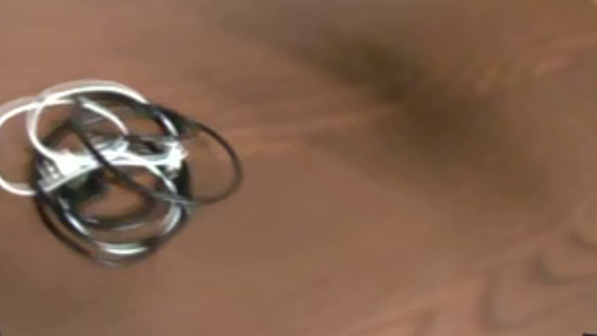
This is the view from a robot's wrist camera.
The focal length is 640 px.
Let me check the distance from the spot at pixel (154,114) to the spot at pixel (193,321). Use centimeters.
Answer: About 16.9 centimeters.
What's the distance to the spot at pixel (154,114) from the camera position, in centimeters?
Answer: About 51.2 centimeters.
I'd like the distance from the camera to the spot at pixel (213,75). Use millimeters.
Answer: About 570 millimeters.
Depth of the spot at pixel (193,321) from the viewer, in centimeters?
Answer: About 44.5 centimeters.
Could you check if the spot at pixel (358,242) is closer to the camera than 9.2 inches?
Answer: No.
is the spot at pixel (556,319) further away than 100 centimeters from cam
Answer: No.
